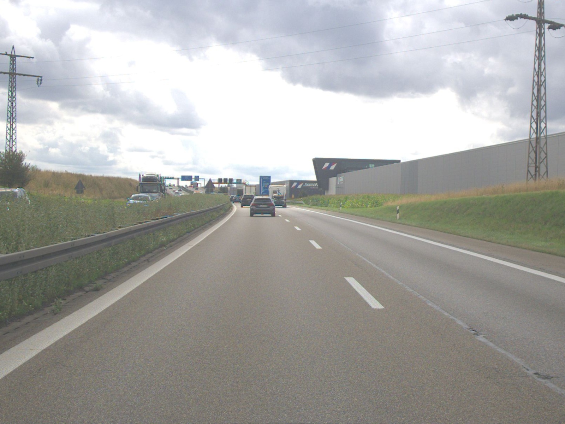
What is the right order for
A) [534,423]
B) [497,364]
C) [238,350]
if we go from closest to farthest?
[534,423]
[497,364]
[238,350]

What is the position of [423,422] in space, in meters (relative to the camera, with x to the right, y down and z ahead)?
(0.96, 1.42, 8.23)

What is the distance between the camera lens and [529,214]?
169ft

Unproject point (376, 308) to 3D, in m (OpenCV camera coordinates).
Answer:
(1.27, 1.28, 16.27)

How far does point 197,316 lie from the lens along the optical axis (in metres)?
15.1

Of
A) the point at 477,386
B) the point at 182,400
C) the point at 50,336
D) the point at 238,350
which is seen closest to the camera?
the point at 182,400

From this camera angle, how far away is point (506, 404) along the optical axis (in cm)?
888

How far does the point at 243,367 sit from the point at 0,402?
2.44 m

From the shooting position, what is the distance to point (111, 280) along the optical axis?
70.8ft

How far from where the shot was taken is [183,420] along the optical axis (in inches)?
323

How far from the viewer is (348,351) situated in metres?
11.7

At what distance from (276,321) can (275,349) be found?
8.44ft

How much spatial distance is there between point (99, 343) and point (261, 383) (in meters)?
3.01

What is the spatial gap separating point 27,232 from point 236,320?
12.8 ft

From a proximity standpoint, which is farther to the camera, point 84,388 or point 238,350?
point 238,350

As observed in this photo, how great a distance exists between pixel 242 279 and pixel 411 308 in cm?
586

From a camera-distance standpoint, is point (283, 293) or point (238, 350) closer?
point (238, 350)

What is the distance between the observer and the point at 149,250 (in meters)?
28.7

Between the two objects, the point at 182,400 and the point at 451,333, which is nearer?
the point at 182,400

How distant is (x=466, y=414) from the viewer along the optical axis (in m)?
8.55

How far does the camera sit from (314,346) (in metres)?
12.1

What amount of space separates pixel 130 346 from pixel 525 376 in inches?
158

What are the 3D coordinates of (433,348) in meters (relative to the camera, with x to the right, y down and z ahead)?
(1.50, 1.34, 11.97)
